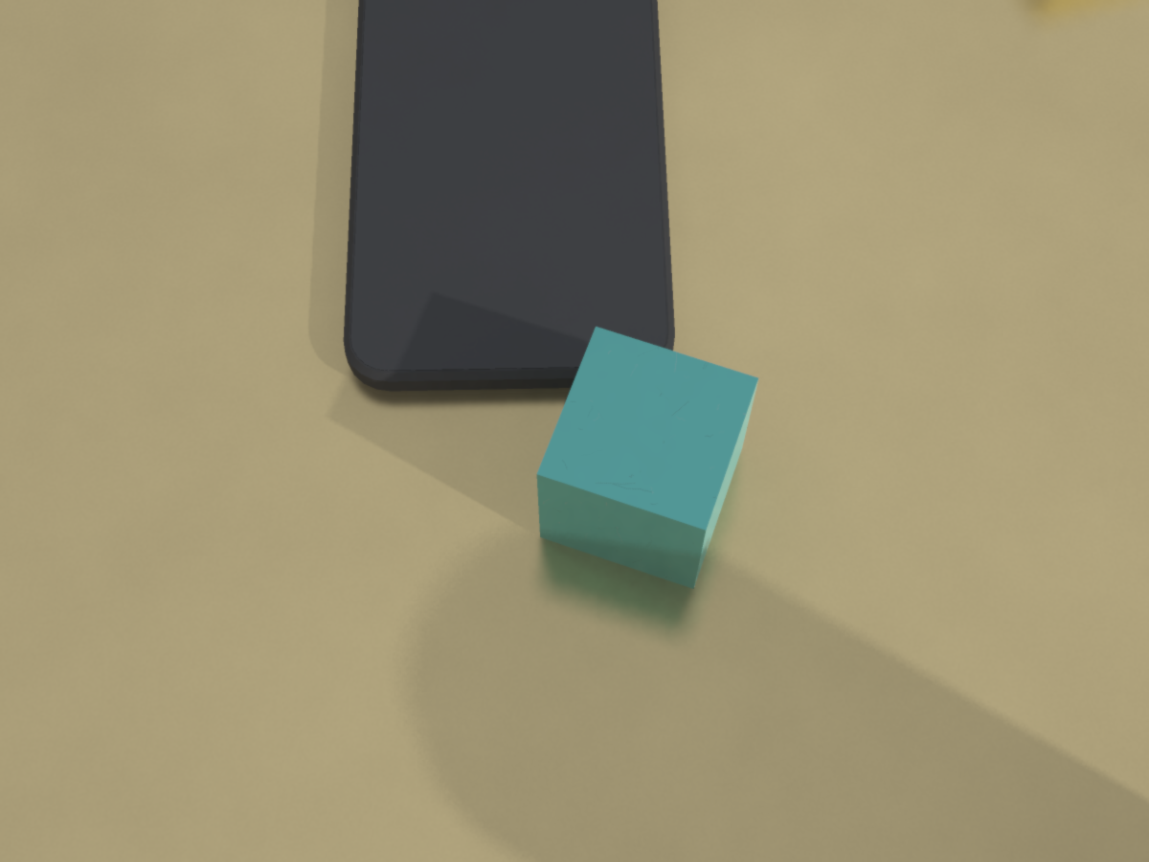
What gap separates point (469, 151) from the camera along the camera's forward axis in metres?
0.388

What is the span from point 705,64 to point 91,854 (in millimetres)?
239

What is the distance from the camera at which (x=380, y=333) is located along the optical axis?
36.7cm

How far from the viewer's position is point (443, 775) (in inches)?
13.10

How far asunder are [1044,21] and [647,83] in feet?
0.353

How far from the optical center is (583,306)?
370 mm

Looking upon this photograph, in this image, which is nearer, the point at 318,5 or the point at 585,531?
the point at 585,531

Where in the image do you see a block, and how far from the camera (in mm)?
(643, 456), 324 mm

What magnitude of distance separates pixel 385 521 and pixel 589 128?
11.0cm

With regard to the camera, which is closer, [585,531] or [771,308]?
[585,531]

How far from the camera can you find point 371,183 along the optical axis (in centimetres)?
38.4

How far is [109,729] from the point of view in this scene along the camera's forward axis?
13.26 inches

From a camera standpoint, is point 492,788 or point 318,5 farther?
point 318,5

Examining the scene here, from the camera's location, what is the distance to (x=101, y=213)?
0.390m

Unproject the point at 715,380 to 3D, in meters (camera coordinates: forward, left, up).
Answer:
(0.331, -0.029, 0.010)

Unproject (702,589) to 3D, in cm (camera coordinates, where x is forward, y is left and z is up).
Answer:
(35.0, -2.8, -3.5)

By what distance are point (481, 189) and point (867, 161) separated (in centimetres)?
9.7

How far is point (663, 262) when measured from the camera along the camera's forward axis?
37.5 cm
